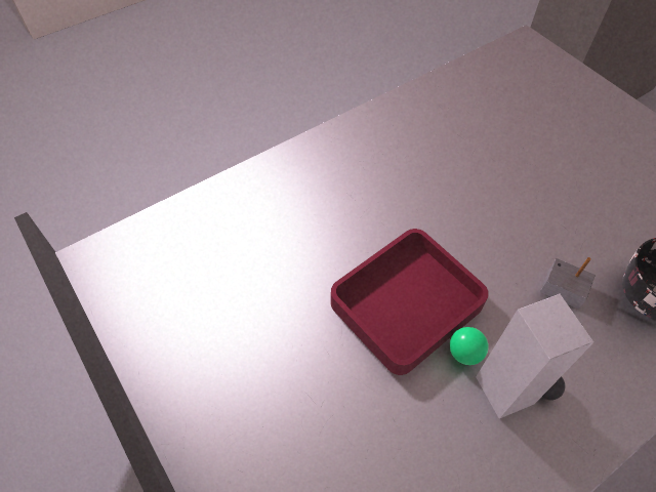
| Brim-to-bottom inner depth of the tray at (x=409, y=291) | 3 cm |
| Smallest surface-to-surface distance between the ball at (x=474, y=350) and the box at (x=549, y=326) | 1 cm |
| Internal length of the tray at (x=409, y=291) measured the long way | 19 cm |
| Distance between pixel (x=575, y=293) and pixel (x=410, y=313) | 26 cm |
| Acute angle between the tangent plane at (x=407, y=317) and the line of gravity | 90° |
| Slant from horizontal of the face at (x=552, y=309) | 0° |
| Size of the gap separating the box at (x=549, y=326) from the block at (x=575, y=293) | 15 cm |
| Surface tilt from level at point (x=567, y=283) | 1° |
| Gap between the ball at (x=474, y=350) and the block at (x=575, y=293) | 15 cm |
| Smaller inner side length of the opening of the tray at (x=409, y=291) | 16 cm |
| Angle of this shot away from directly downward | 34° |
